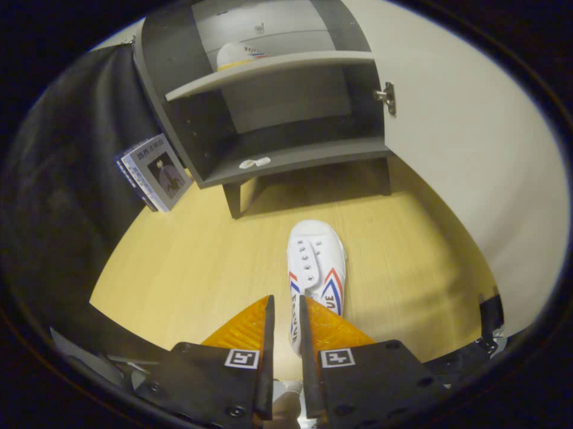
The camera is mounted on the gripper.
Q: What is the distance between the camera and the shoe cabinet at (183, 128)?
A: 27.6 centimeters
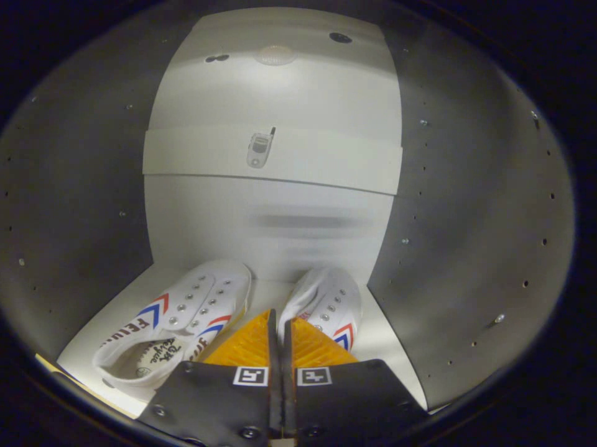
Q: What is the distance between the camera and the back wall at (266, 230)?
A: 24.9 centimeters
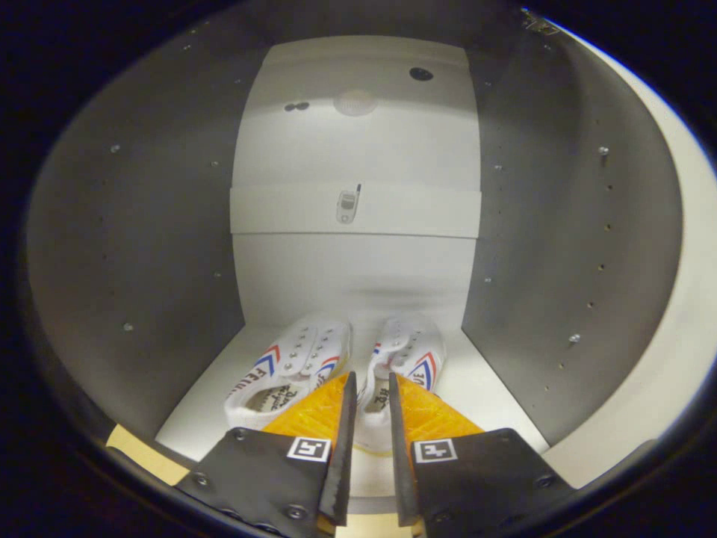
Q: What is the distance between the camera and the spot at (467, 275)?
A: 32.3 centimeters
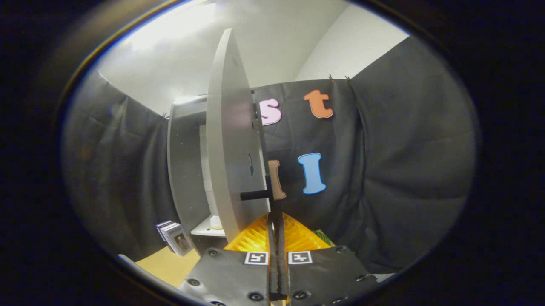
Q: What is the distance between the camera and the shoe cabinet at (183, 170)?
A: 50.0 centimeters
